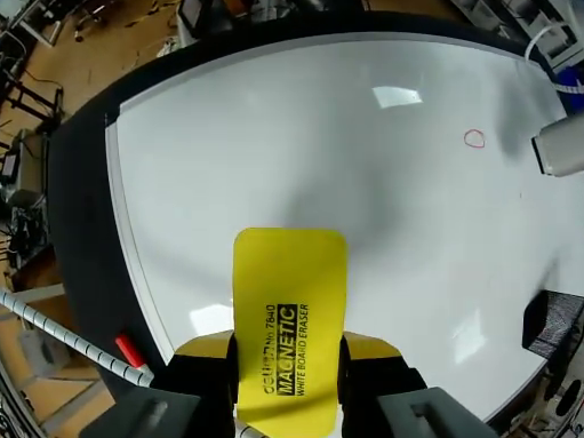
Between the eraser at pixel (288, 305) and the marker at pixel (129, 351), the one closer to the camera is the eraser.
Between the spot at (289, 246) and the spot at (422, 291), the one closer to the camera is the spot at (289, 246).
Seen from the camera, the spot at (340, 186) lies at a depth of 19.8 cm.
The 3D distance between the marker at pixel (129, 351) and the spot at (340, 186) comes to 26.1 cm.
